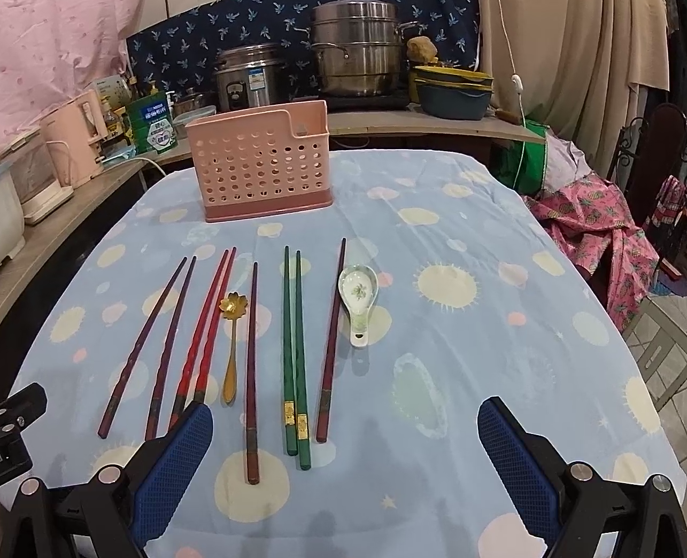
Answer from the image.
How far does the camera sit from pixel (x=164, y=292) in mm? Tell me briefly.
The camera is 334 millimeters from pixel (x=164, y=292).
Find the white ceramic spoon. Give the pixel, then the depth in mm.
(x=359, y=297), 311 millimeters
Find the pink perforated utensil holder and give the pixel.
(x=261, y=162)
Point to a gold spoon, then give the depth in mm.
(x=231, y=348), 271 millimeters
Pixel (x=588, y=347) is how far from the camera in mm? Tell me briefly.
The camera is 245 millimeters from pixel (x=588, y=347).
